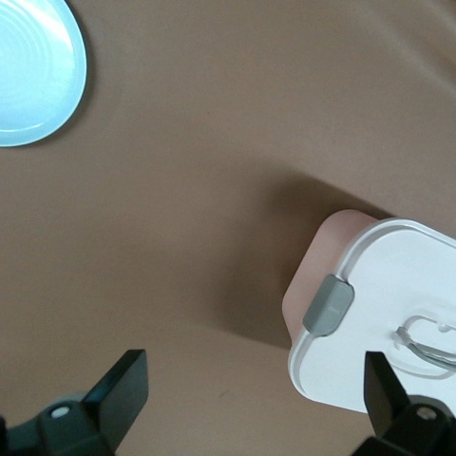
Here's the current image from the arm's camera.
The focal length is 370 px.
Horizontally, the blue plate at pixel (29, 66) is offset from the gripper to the left.
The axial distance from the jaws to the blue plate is twenty-three centimetres.
